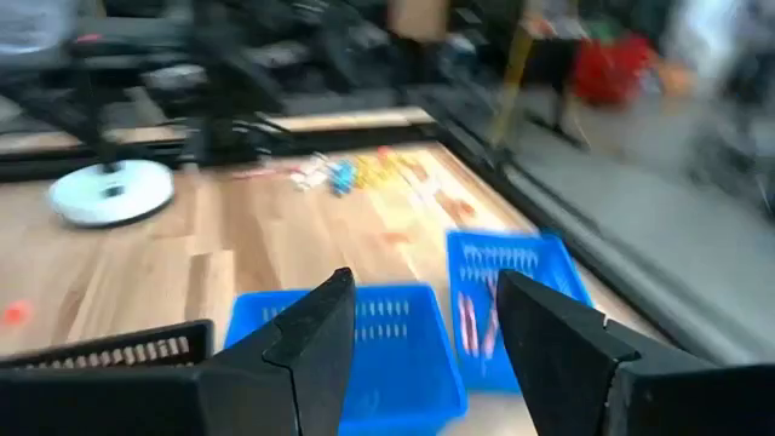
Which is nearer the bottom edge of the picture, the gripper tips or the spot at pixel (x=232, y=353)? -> the spot at pixel (x=232, y=353)
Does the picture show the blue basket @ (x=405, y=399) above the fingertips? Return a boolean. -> false
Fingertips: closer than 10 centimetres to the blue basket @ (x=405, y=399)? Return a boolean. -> false
